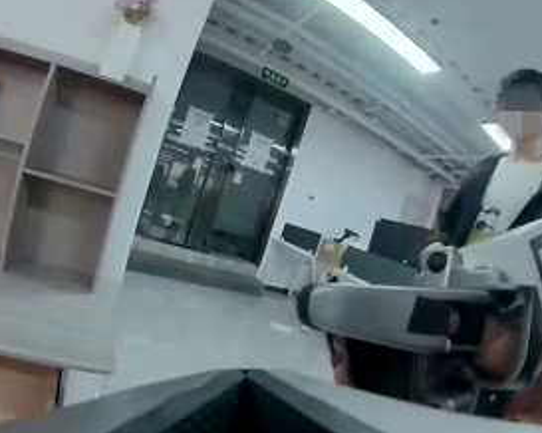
foreground pick, the surface at [157, 324] vs the surface at [84, 231]: the surface at [84, 231]
the surface at [415, 231] to the surface at [157, 215] straight line: 2.6 metres
the surface at [157, 215] z distance from camera: 3.3 metres
the surface at [261, 74] depth value: 2.9 metres
the surface at [219, 20] depth: 2.6 metres
